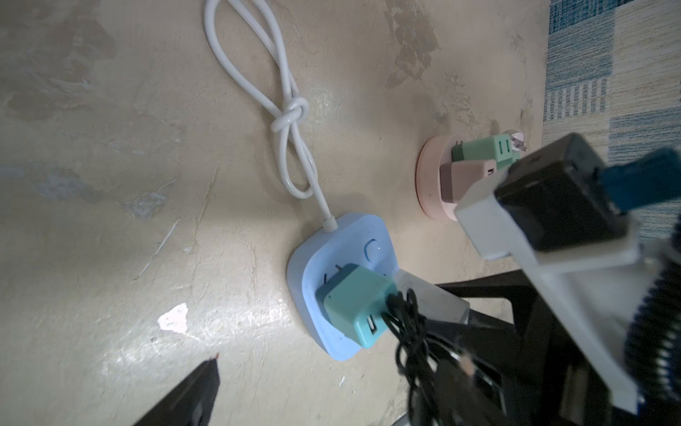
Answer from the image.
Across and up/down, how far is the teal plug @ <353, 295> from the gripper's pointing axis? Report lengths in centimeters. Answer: It's 1.7 cm right and 3.6 cm down.
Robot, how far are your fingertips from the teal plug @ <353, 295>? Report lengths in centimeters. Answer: I estimate 7.0 cm.
